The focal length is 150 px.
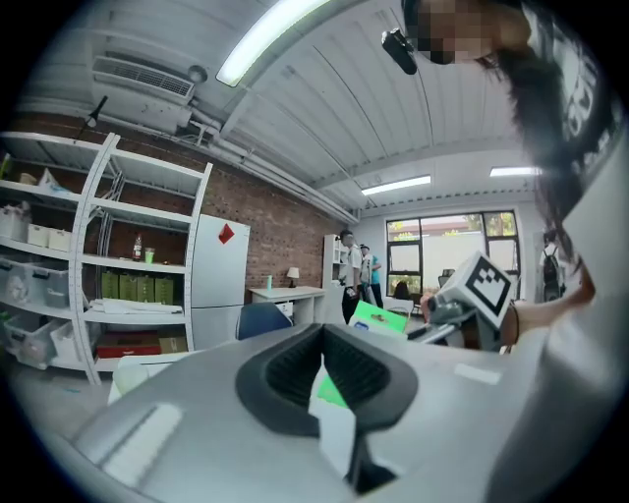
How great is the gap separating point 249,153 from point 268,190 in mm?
777

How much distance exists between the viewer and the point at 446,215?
308.8 cm

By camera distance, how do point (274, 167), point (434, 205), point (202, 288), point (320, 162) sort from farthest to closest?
point (434, 205) → point (320, 162) → point (274, 167) → point (202, 288)

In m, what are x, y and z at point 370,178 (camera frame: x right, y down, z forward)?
(1.054, -1.460, 2.679)

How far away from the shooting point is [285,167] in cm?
251.6

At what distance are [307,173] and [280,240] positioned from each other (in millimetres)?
1413

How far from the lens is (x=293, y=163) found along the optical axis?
7.863ft

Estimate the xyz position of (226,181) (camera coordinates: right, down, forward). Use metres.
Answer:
(-1.310, -1.023, 1.839)

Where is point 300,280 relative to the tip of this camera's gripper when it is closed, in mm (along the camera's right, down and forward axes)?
(-339, 522, 2789)

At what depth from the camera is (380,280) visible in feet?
12.882

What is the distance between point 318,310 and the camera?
257.5 cm

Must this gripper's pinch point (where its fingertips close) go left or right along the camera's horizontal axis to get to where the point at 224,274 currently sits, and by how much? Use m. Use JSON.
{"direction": "left", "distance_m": 0.907}

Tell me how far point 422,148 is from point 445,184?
1351 millimetres

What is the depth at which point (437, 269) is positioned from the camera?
3.164m

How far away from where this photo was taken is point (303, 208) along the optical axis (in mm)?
3019

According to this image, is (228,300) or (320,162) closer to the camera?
(228,300)

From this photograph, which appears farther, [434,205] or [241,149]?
[434,205]

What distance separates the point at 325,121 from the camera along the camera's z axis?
1.511 meters

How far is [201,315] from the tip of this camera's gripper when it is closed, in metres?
1.545

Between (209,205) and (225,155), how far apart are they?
2.279 feet

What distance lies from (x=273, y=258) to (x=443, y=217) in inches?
166.60

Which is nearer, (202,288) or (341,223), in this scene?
(202,288)

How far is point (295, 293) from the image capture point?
2.159 m

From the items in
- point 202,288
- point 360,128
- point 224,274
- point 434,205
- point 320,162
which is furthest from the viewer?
point 434,205

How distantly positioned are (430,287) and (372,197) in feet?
9.041

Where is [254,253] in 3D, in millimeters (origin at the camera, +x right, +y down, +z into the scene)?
(-968, 36, 2180)

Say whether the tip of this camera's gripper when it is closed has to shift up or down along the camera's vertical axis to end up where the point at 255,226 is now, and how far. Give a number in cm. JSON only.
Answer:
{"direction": "up", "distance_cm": 44.8}
